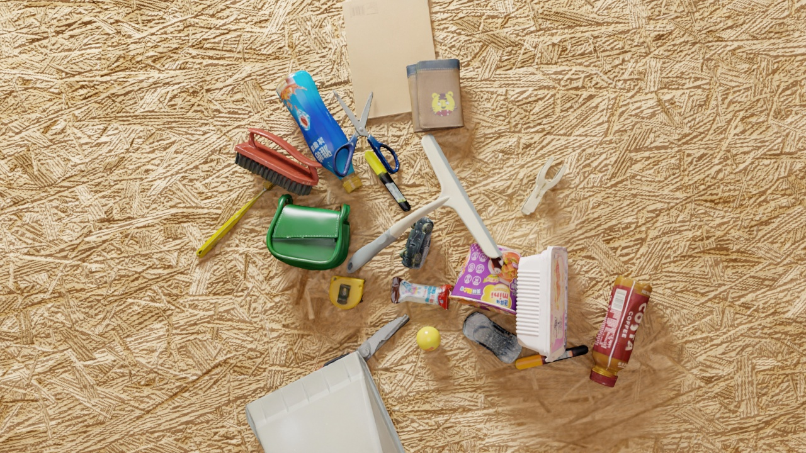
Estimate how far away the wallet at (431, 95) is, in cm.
96.5
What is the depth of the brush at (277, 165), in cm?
96.4
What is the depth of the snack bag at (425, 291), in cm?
96.6
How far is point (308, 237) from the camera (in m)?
0.93
